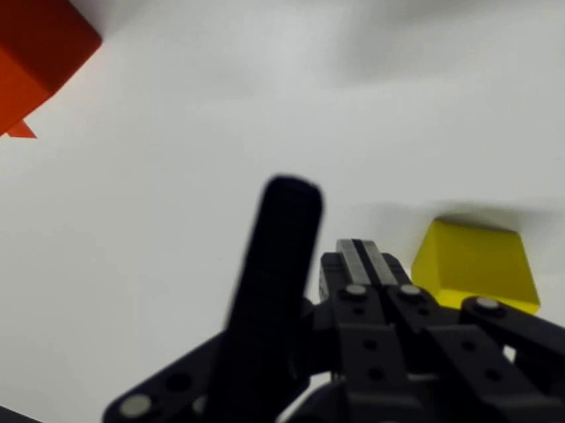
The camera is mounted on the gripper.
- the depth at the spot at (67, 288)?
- 39.9 centimetres
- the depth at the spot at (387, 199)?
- 26.5 centimetres
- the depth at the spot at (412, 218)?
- 27.2 centimetres
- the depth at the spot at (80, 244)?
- 34.7 centimetres
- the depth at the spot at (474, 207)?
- 25.8 centimetres
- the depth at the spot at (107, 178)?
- 28.9 centimetres
